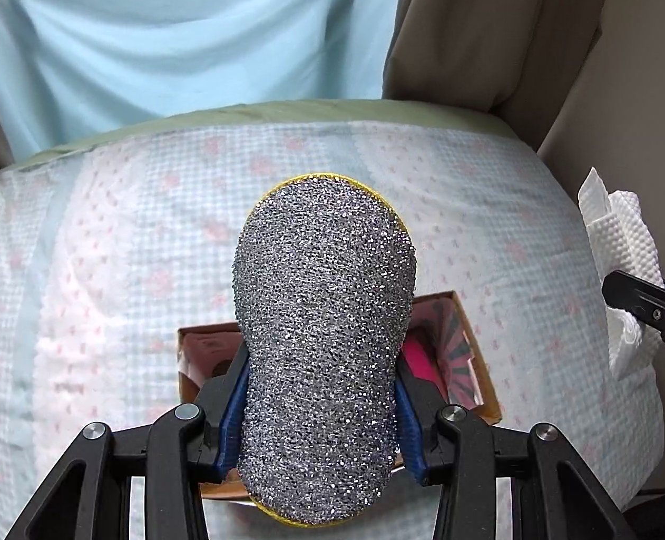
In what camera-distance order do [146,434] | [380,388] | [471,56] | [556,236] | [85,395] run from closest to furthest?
1. [146,434]
2. [380,388]
3. [85,395]
4. [556,236]
5. [471,56]

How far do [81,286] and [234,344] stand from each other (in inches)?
11.73

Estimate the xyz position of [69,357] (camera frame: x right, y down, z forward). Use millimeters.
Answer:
(-377, 127, 341)

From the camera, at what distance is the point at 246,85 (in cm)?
81.8

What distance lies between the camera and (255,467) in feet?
0.26

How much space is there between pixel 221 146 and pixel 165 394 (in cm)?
45.5

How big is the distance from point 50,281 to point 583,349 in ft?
3.06

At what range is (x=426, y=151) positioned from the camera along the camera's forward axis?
0.63 m

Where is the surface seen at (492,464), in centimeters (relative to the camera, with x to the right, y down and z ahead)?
(3.8, 4.5, 5.9)

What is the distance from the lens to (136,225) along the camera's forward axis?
46.7cm

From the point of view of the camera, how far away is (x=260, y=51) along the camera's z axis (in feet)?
2.41

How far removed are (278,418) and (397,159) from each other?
0.60m

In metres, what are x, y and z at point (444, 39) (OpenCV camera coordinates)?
(0.275, -0.553, 0.605)

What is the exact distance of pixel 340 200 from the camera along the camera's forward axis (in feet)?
0.35

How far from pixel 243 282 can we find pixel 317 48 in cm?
92.4

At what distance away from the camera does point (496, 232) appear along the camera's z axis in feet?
1.80

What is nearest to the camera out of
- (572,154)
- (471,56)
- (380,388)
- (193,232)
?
(380,388)

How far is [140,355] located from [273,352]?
373 mm

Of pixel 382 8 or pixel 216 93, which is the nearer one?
pixel 382 8

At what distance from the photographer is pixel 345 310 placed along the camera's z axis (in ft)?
0.32

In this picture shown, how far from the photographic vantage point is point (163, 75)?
699 mm

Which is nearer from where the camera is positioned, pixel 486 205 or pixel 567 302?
pixel 567 302

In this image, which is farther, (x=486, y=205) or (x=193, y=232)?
(x=486, y=205)
